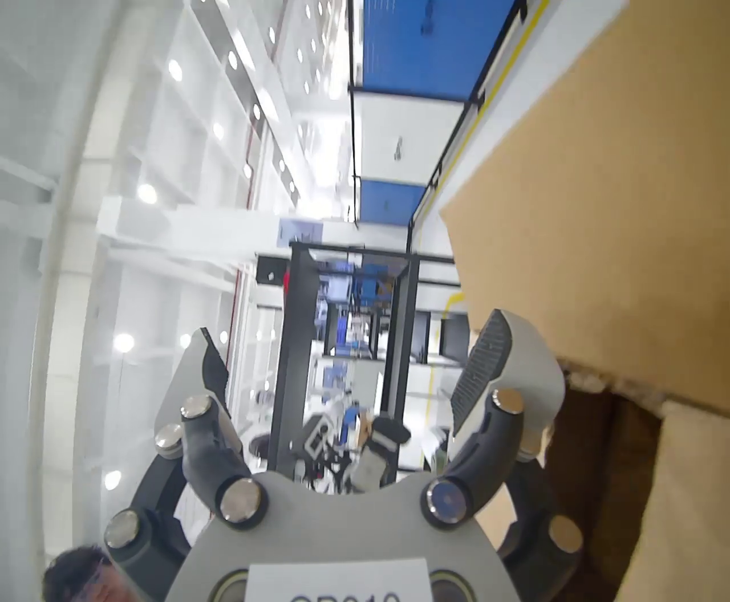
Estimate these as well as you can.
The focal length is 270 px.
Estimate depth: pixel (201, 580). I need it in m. 0.052 m
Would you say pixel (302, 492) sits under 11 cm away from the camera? yep
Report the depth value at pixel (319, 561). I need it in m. 0.053 m
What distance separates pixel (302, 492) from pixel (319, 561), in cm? 1.3 cm
